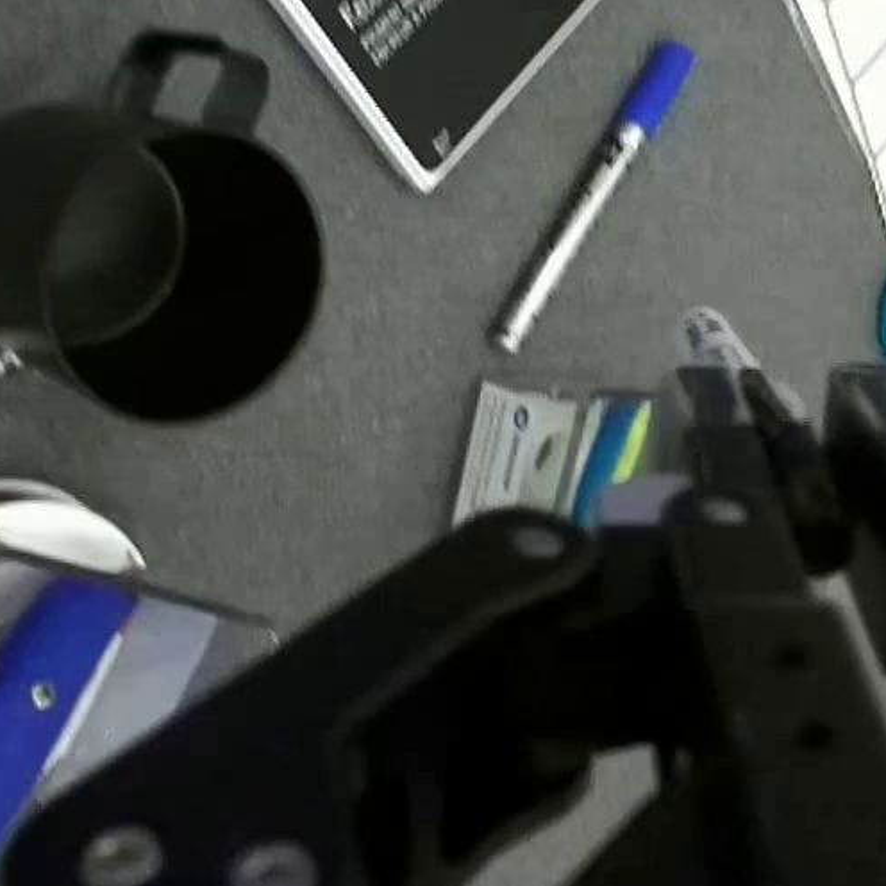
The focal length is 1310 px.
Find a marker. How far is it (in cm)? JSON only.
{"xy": [652, 95], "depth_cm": 57.8}
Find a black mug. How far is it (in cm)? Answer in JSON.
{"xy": [120, 220], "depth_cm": 41.4}
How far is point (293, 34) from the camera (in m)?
0.464
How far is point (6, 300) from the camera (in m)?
0.350
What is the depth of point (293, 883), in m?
0.086
